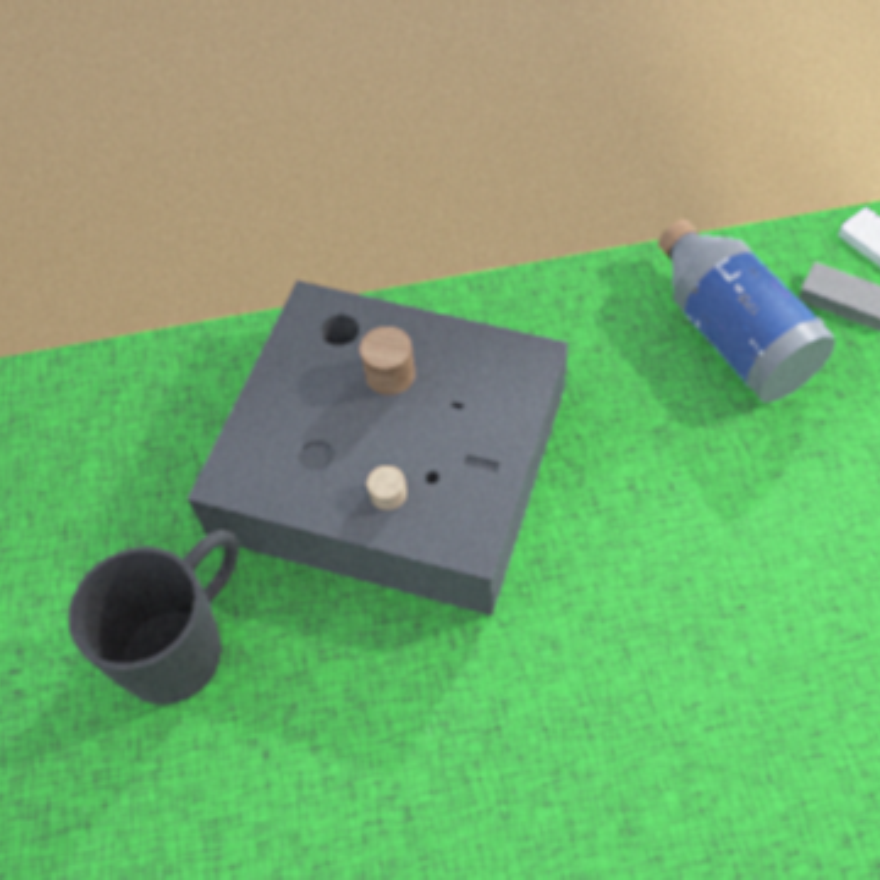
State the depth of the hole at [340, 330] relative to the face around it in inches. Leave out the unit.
1
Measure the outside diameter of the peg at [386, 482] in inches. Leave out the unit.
1
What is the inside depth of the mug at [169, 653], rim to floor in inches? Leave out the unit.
3
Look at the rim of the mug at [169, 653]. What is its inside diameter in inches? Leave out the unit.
3
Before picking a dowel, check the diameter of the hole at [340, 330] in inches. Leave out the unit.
1
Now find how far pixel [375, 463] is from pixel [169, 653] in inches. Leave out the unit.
7
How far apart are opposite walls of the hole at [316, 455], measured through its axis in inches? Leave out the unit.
1
